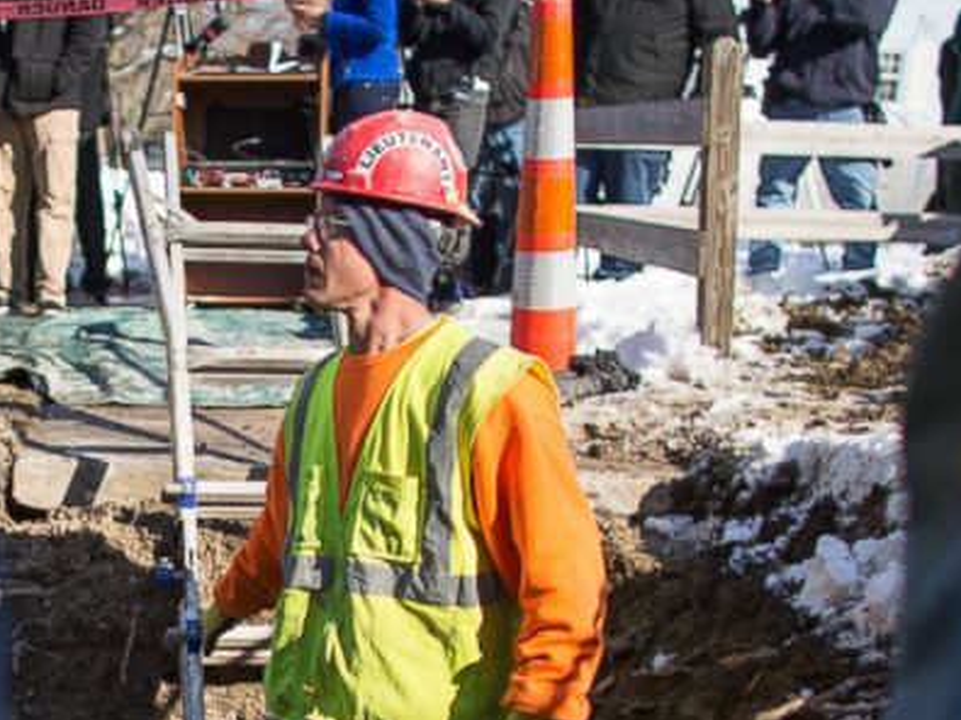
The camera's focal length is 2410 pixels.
8.7m: is the red hard hat located at (400, 164) farther than that from the camera? (Y/N) Answer: N
From where the camera is, is the point at (626, 711) the more distant one compared to the point at (346, 215)? (Y/N) Answer: Y
Estimate the distance between the camera and the point at (745, 480). Use a full sentence. Answer: The distance between the camera and the point at (745, 480) comes out to 5.60m.
Estimate how far from the lens the point at (35, 587) is. Use a full sentence. Answer: The depth of the point at (35, 587) is 5.98m.
Length of the straight line joining the red hard hat located at (400, 164) and the point at (346, 215)? Use a full sentence. Answer: Taking depth into account, the red hard hat located at (400, 164) and the point at (346, 215) are 0.14m apart.
